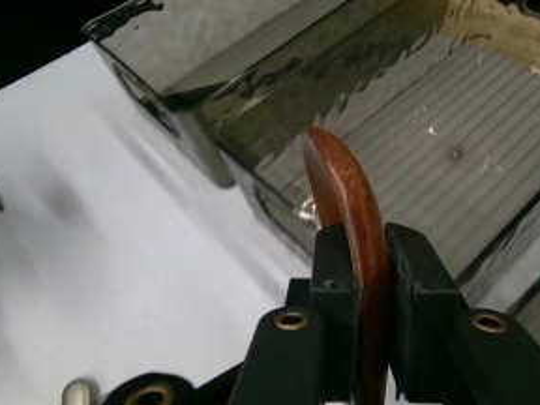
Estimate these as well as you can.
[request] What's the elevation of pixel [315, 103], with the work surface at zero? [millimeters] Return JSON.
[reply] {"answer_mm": 29}
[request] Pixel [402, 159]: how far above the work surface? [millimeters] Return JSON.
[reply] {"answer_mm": 0}
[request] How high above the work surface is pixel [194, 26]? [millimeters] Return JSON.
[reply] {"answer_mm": 34}
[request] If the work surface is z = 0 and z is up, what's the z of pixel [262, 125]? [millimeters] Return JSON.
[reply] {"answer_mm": 40}
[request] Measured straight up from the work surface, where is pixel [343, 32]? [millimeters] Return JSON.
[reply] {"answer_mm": 61}
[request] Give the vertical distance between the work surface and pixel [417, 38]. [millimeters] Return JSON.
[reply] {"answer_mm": 23}
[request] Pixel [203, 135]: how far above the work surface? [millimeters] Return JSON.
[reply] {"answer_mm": 55}
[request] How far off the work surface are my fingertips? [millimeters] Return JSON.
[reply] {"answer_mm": 125}
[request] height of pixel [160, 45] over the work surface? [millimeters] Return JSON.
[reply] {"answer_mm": 36}
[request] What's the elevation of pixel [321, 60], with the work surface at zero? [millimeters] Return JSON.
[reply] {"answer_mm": 53}
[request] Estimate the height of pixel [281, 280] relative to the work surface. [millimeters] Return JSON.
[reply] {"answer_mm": 0}
